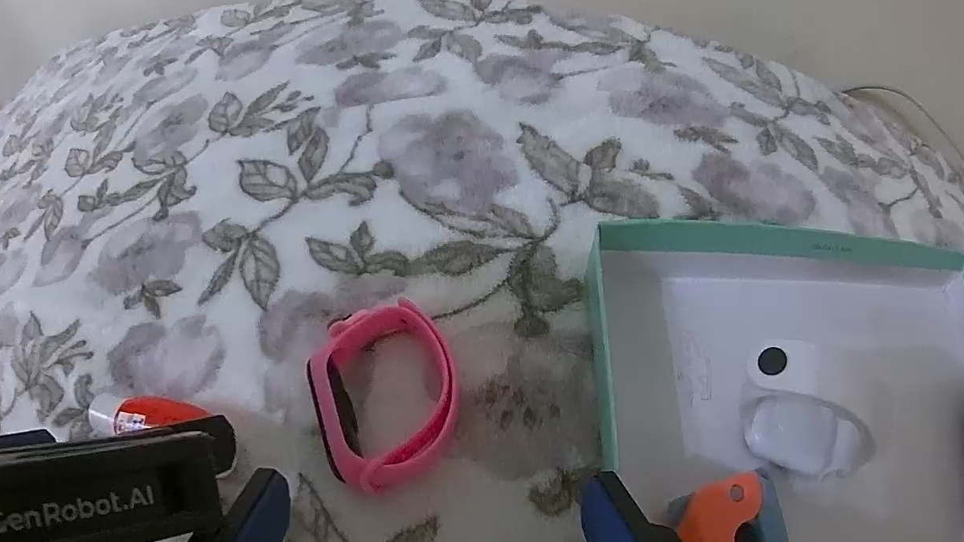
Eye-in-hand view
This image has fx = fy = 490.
Query: A card covers exactly one half of the image, left or right. Which half must it be if the part of the teal-rimmed box at x=701, y=238 is hidden?
Result: right
Query: Cutting the print down the middle and keeping only the right piece, would you still have most of the teal-rimmed box at x=701, y=238?
Result: yes
